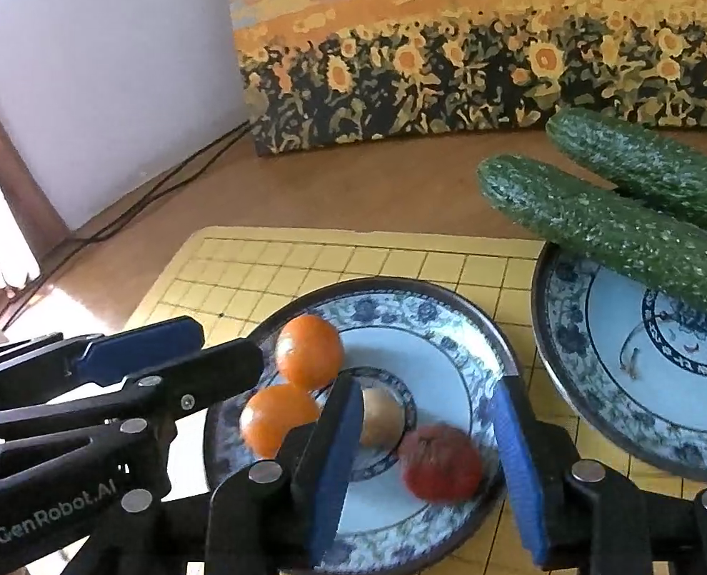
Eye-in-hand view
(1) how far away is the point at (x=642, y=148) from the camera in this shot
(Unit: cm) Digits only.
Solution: 17.3
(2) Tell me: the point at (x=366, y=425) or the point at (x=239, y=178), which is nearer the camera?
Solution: point at (x=366, y=425)
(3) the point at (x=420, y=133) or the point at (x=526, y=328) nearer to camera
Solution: point at (x=526, y=328)
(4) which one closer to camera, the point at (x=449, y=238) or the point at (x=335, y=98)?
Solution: point at (x=449, y=238)
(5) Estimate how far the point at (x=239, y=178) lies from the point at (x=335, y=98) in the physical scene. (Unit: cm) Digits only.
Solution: 11.9
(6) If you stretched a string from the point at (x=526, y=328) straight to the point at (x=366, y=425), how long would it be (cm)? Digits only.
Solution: 8.7
